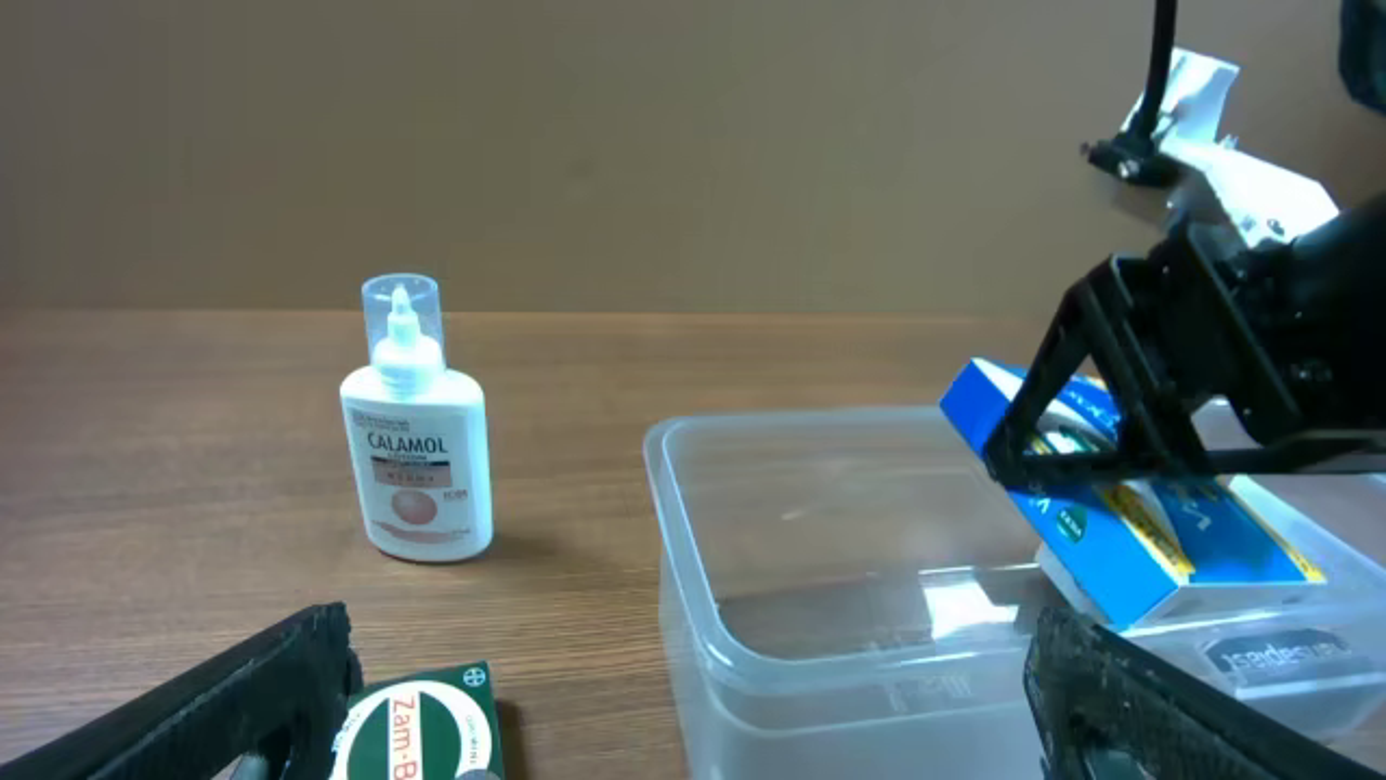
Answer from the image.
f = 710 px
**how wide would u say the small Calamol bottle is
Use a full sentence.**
To fit around the small Calamol bottle, the fingers should spread 6.1 centimetres.

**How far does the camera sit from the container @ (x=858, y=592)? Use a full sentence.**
The picture puts the container @ (x=858, y=592) at a depth of 35.1 centimetres.

